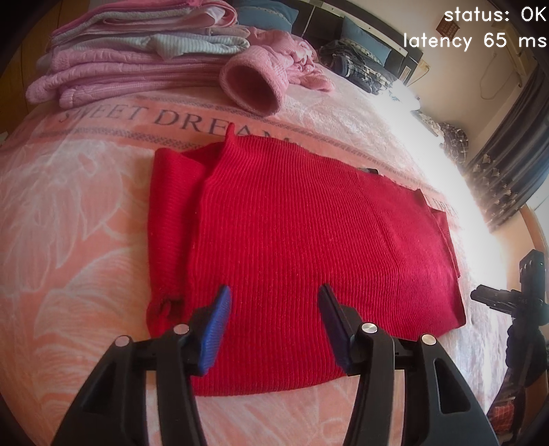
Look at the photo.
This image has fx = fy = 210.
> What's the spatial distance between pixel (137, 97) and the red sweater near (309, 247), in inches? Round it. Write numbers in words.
Fourteen inches
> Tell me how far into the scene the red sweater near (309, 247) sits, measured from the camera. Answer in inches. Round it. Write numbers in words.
Seven inches
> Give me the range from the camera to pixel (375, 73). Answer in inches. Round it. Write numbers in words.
Thirty-four inches
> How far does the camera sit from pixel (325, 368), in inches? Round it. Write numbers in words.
Five inches
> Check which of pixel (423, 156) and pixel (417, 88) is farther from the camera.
Pixel (417, 88)
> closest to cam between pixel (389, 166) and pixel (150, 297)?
Pixel (150, 297)
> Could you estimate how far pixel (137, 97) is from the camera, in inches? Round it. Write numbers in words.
Nine inches
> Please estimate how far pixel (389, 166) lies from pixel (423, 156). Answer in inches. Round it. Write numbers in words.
Fifteen inches
